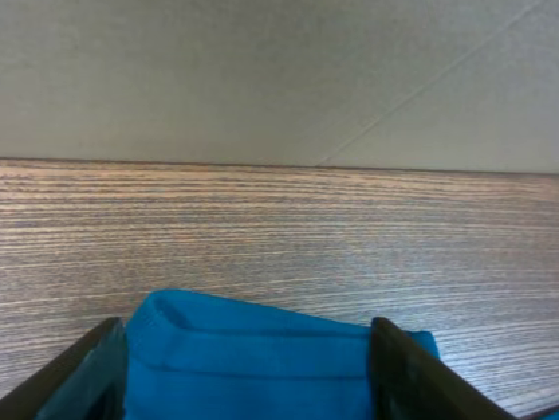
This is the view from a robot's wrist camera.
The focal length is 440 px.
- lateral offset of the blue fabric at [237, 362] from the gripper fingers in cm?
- Left: 0.5 cm
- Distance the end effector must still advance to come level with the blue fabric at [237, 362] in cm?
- Roughly 6.6 cm
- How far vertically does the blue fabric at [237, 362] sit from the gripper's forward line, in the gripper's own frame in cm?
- Down: 8.1 cm
